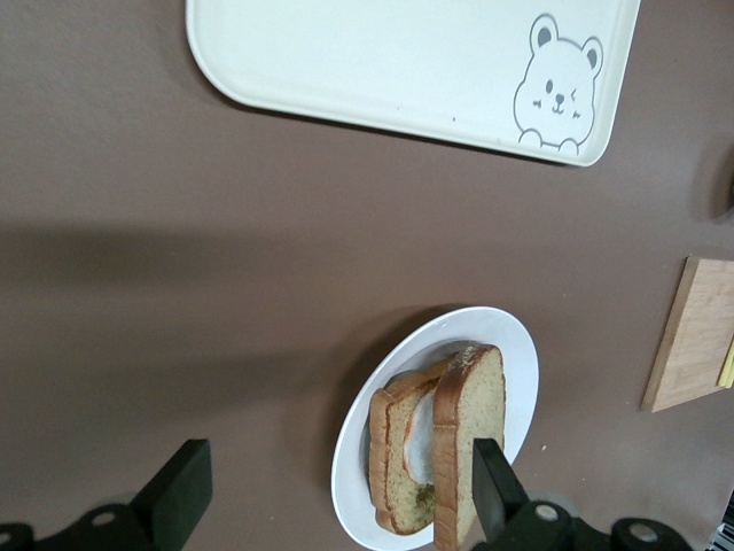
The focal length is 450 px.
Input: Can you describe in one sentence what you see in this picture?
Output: Two dark gripper fingers reach over a brown surface holding a white dish with bread slices and a white filling, a pale tray with a bear drawing, and part of a wooden board.
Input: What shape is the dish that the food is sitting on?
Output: The dish is oval.
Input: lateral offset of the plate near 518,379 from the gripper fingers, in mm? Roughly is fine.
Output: 149 mm to the right, more or less.
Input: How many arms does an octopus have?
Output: An octopus has eight arms.
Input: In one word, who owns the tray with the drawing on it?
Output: Unknown
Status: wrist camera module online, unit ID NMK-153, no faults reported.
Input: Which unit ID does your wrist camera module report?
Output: The wrist camera module reports unit ID NMK-153.
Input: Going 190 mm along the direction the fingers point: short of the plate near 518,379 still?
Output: Yes
